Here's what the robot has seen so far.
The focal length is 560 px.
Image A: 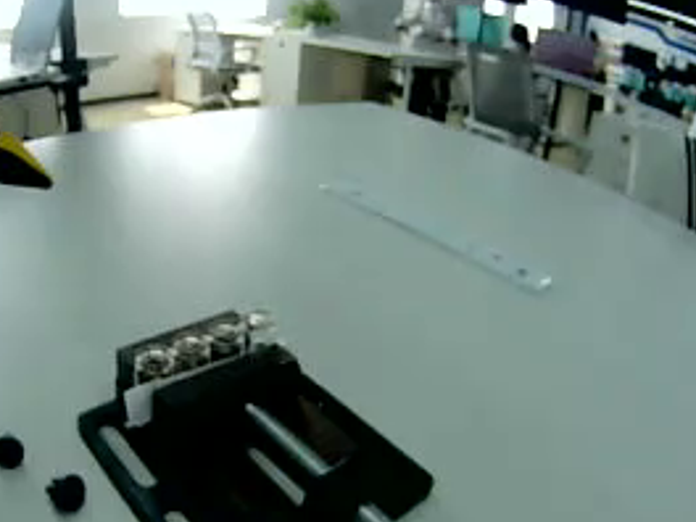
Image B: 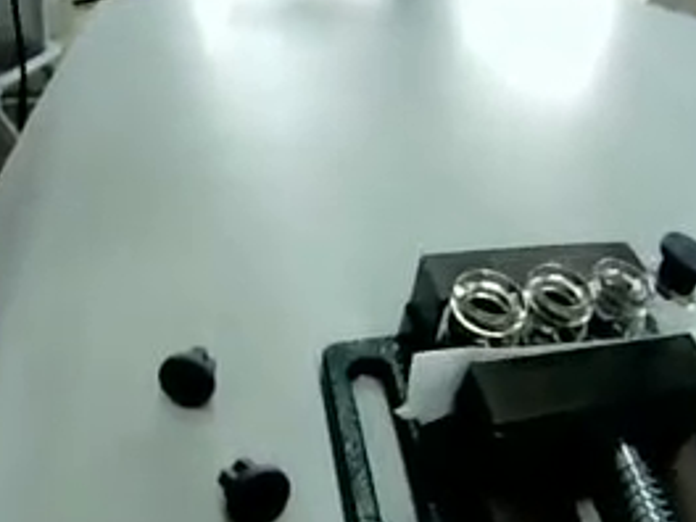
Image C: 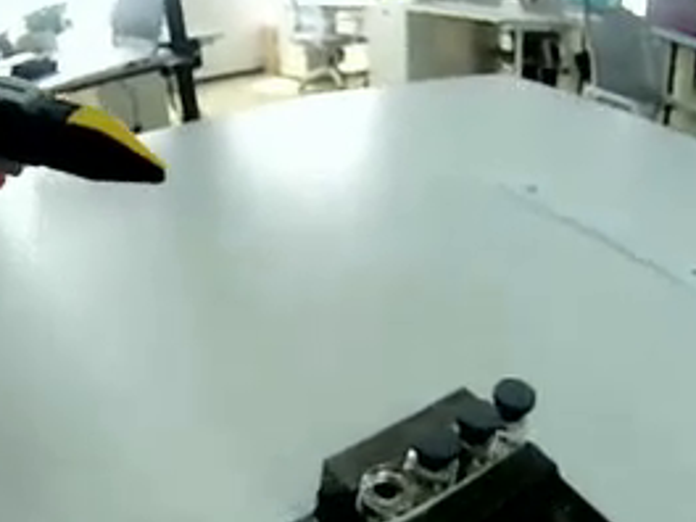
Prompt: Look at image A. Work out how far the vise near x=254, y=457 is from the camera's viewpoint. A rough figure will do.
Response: 266 millimetres.

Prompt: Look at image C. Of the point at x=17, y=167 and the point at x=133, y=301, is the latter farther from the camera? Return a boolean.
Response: True

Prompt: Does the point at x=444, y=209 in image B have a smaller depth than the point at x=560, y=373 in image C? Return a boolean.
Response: True

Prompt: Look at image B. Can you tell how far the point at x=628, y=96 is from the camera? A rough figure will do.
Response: 414 millimetres.

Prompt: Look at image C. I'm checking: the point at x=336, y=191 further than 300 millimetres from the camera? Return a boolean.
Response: True

